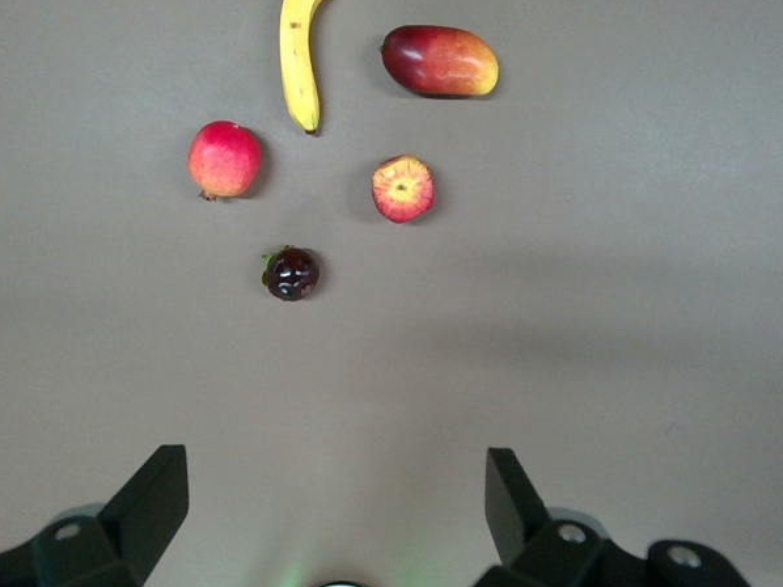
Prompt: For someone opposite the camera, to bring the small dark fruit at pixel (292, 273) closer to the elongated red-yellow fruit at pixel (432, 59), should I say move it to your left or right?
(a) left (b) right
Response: (a)

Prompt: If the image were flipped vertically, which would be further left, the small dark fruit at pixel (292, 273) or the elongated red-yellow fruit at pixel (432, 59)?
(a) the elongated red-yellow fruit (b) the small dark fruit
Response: (b)

